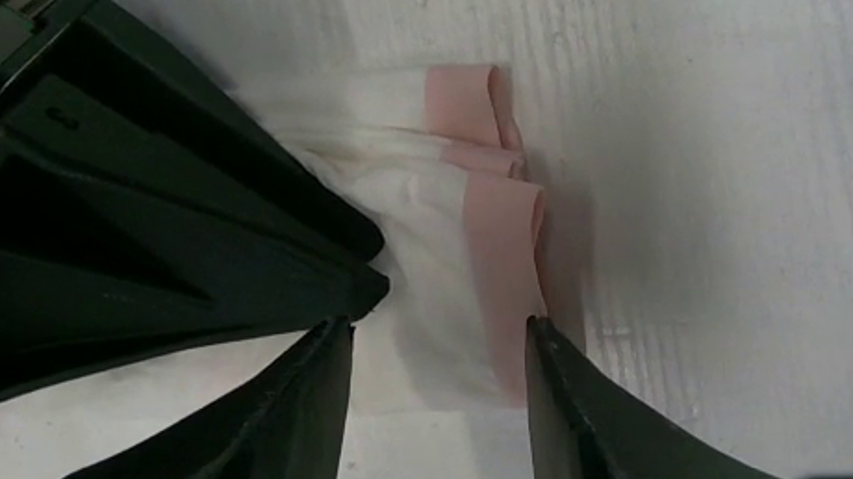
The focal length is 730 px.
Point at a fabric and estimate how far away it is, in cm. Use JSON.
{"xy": [418, 145], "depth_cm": 16.9}
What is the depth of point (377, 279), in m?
0.158
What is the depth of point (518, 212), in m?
0.161
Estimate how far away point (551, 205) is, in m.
0.166
